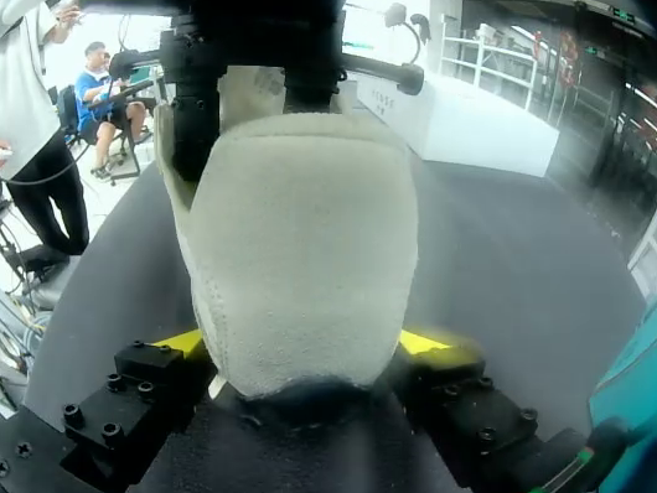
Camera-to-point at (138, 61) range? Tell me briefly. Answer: The point at (138, 61) sits about 0.07 m away.
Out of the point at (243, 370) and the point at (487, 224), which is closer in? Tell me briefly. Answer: The point at (243, 370) is nearer the lens.
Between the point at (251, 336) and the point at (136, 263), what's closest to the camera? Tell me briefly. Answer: Pretty sure it's the point at (251, 336).
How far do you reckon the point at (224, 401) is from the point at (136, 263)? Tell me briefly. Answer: It comes to 0.13 m.
